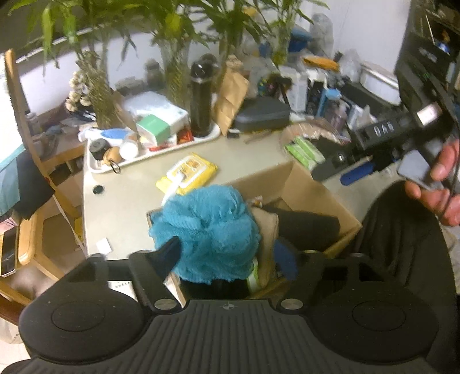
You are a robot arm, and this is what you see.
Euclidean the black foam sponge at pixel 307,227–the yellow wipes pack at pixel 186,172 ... 13 in.
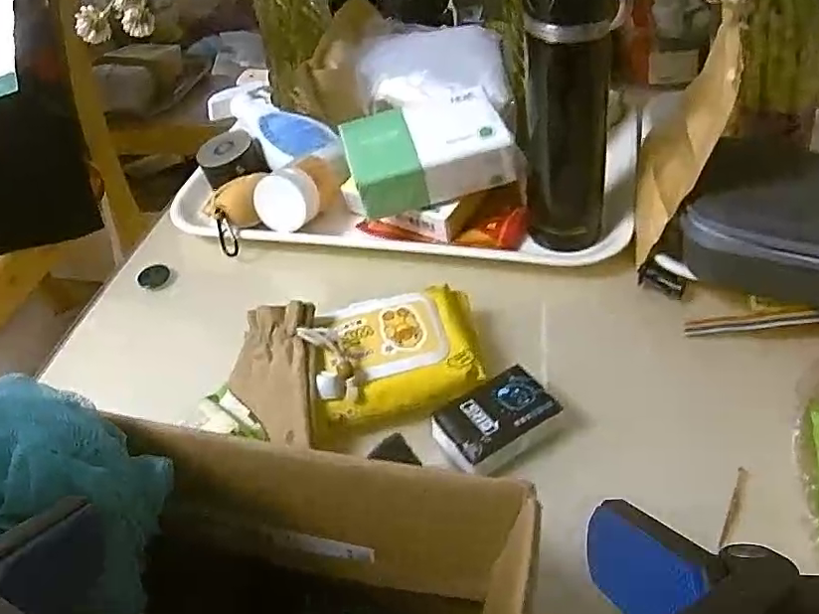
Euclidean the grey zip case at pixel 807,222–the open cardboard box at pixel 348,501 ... 16 in.
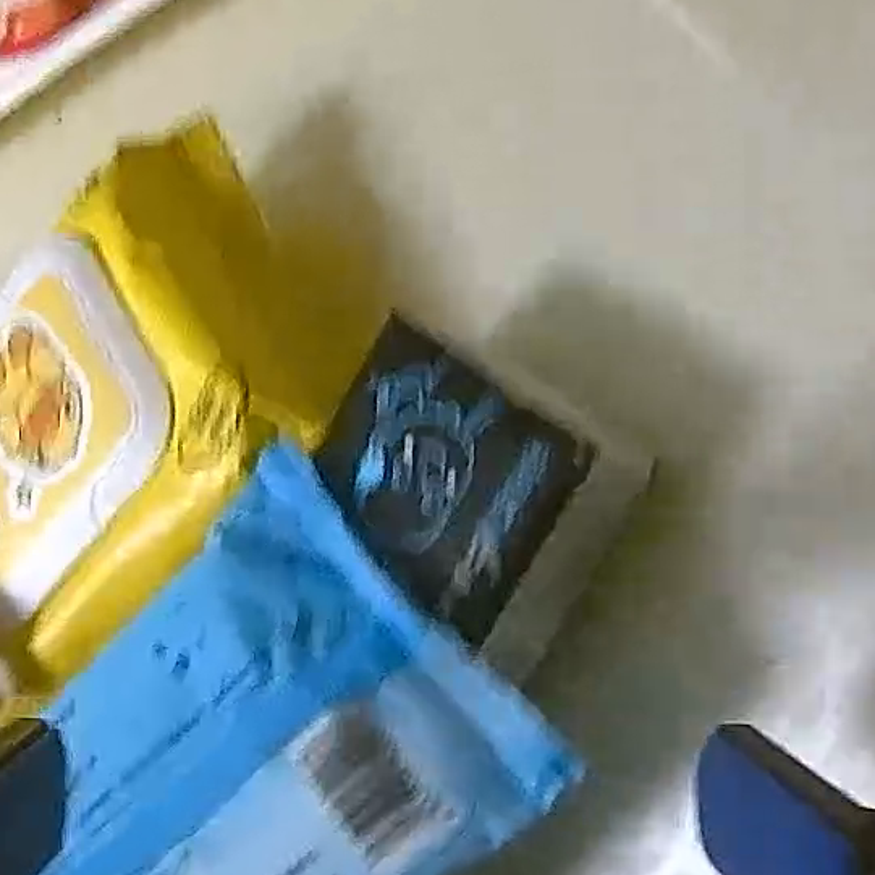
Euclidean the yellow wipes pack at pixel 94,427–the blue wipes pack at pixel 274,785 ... 3 in.
